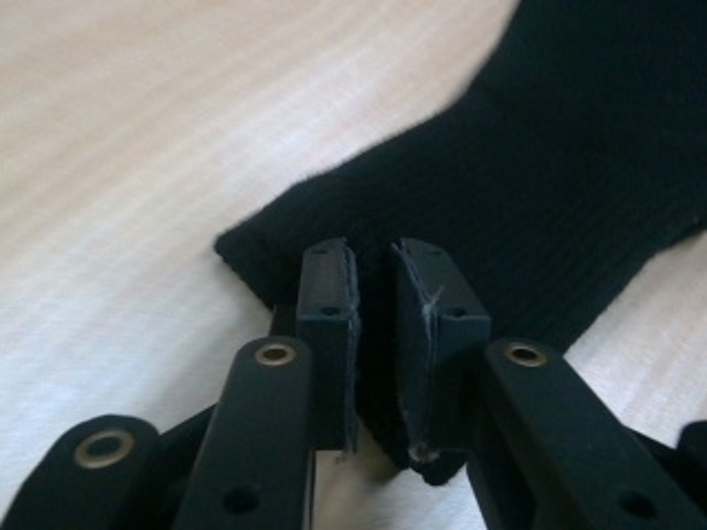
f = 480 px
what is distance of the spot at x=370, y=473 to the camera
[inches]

4.2

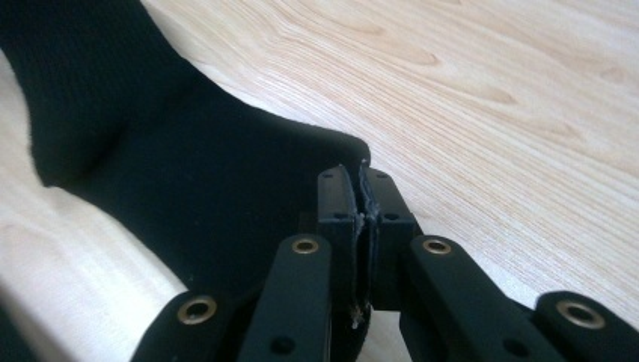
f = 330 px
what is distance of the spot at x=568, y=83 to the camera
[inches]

7.7

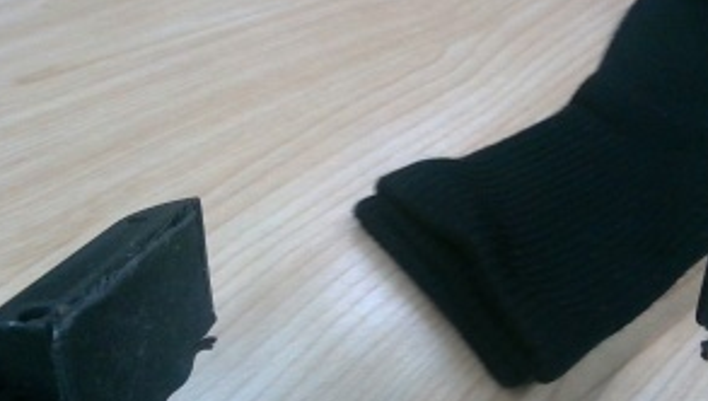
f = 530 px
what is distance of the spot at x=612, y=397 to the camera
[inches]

5.0

